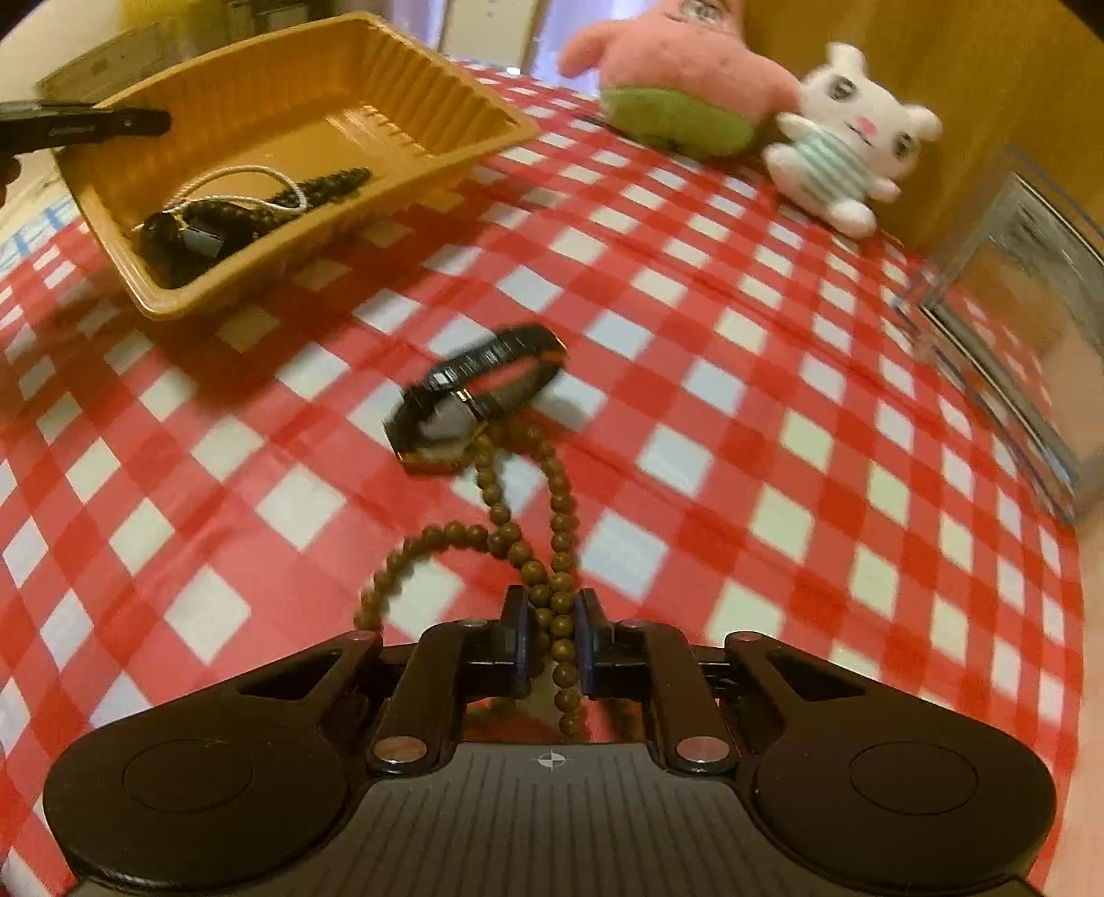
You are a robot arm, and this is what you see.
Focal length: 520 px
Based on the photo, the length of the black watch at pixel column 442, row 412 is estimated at 72 millimeters.
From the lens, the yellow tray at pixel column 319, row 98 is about 292 millimeters away.
